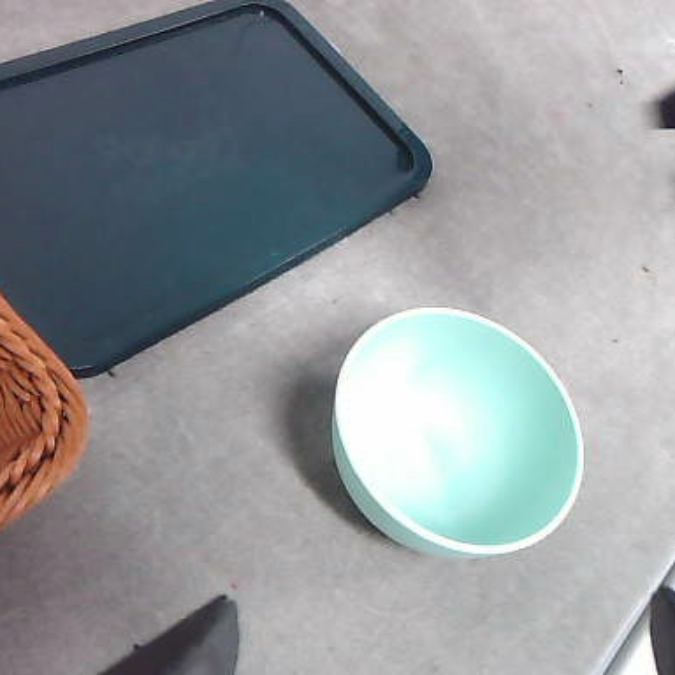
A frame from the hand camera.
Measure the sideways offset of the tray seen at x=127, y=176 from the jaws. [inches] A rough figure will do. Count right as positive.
-6
